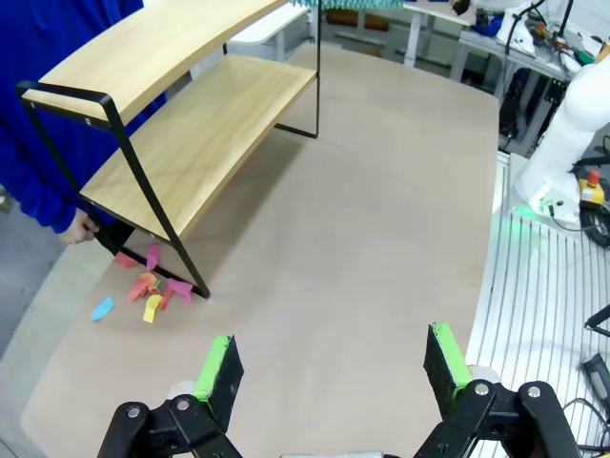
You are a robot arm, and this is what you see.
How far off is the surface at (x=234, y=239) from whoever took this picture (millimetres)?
Approximately 578 mm.

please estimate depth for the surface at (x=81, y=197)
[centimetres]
Approximately 43.1 cm.

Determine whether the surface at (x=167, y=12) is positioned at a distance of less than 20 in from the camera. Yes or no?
Yes.

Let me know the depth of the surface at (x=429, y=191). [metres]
Approximately 0.641 m.

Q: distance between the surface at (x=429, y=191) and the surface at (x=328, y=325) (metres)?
Approximately 0.332 m.

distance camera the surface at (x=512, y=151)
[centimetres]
Approximately 187.6 cm.

